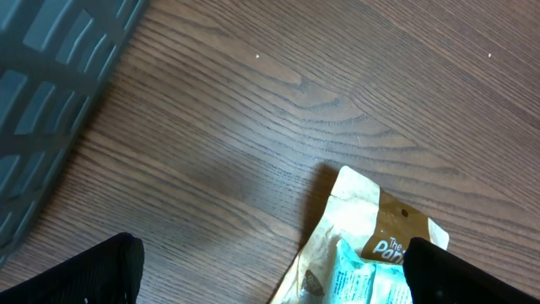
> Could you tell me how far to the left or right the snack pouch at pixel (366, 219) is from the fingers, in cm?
right 7.7
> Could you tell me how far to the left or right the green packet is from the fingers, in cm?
right 7.0
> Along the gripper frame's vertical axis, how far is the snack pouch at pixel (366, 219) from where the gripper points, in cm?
down 7.1
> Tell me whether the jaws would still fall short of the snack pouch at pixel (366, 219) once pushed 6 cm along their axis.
yes
